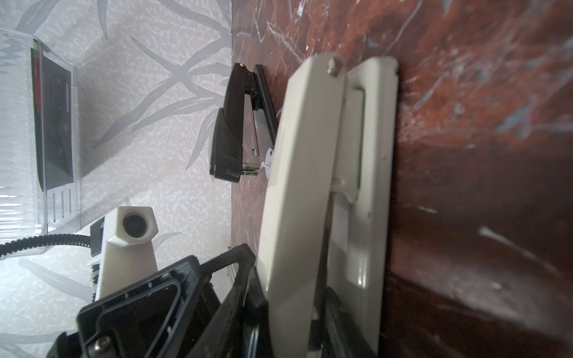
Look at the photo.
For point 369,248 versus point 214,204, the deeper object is point 214,204.
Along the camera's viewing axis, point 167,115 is 51 cm out.
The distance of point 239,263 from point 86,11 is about 62 cm.
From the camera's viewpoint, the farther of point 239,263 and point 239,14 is point 239,14.
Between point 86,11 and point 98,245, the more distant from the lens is point 86,11.
